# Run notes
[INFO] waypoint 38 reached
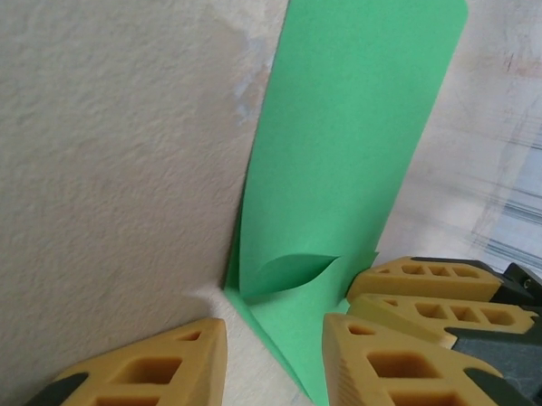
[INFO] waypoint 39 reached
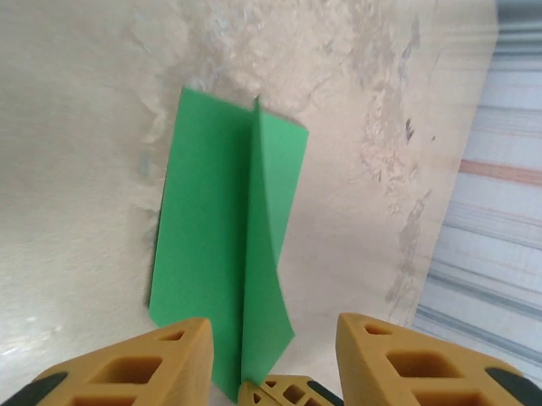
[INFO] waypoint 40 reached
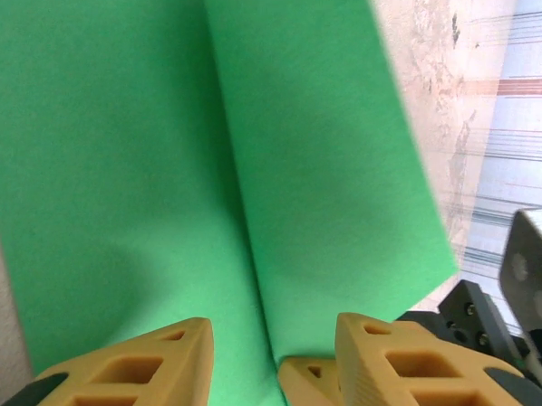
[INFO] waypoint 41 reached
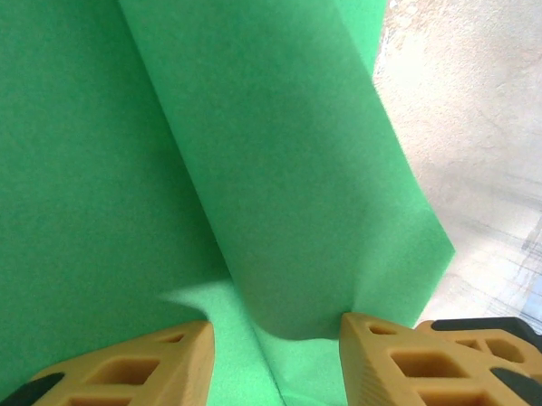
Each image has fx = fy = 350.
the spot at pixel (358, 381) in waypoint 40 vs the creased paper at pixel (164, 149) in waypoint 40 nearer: the spot at pixel (358, 381) in waypoint 40
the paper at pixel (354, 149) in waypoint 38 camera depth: 12 centimetres
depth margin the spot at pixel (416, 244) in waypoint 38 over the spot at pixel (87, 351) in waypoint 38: 16 centimetres
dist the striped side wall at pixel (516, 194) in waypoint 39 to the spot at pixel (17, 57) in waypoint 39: 72 centimetres
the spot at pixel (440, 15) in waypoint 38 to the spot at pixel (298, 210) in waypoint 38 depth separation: 2 centimetres
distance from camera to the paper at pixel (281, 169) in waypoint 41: 7 centimetres
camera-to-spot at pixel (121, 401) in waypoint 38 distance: 6 centimetres
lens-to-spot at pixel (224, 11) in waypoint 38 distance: 6 centimetres
